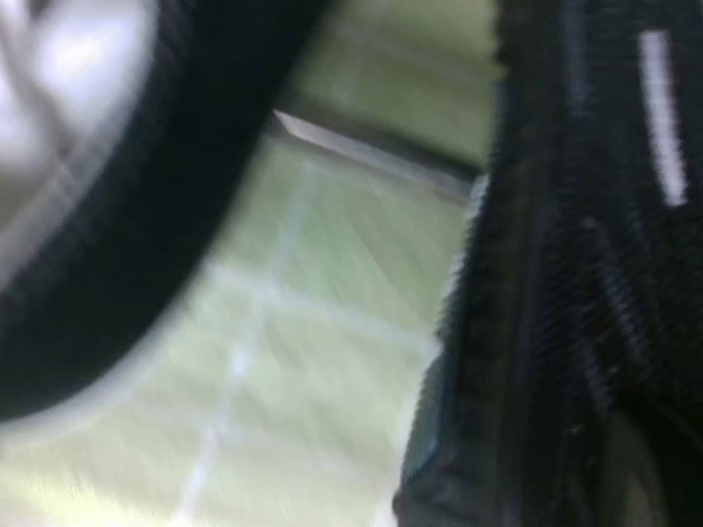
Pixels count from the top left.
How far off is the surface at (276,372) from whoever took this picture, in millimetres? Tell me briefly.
In camera coordinates, the surface at (276,372) has a depth of 243 mm.
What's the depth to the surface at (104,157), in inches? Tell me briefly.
Relative to the camera, the surface at (104,157) sits at a depth of 4.5 in.
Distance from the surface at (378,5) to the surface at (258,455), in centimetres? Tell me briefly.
As the crow flies, the surface at (258,455) to the surface at (378,5) is 13.3 cm.
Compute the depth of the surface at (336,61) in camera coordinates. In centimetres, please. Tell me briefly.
From where the picture was taken, the surface at (336,61) is about 26.0 cm away.
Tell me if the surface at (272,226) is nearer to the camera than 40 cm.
Yes
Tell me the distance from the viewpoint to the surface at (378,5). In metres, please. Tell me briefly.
From the lens, the surface at (378,5) is about 0.265 m away.
